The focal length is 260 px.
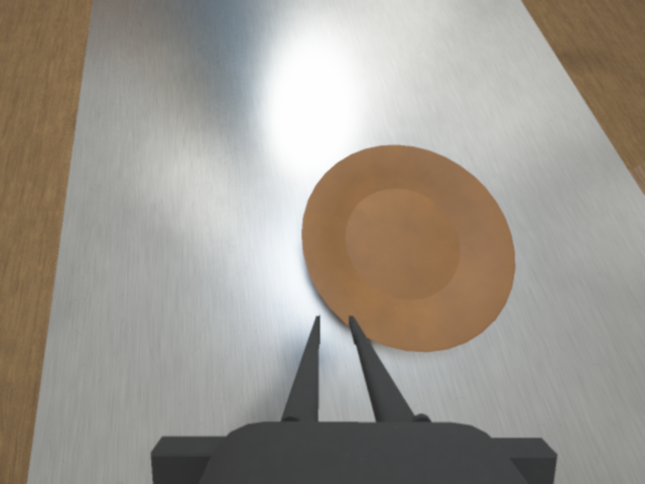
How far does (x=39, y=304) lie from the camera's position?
2.910ft

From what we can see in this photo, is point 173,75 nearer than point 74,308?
No

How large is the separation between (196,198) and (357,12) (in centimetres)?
41.6

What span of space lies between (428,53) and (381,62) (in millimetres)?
84

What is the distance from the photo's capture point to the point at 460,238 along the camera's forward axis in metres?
0.307

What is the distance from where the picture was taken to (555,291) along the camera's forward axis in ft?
0.985

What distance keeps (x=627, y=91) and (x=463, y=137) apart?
205.5 cm

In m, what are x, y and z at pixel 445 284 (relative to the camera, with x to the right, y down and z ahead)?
(0.139, 0.048, 0.288)

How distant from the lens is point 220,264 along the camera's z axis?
27.9cm

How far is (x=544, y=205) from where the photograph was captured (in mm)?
338

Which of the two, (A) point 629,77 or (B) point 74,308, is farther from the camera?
(A) point 629,77

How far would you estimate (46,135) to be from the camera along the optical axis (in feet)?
3.596

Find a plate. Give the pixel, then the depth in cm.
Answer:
(408, 248), 29.9 cm

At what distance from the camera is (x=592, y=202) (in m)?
0.346

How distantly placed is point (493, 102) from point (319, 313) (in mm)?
408

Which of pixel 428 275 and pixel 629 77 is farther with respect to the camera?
pixel 629 77

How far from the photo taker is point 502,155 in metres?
0.359

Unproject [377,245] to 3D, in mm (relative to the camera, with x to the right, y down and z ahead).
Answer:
(64, 4, 297)
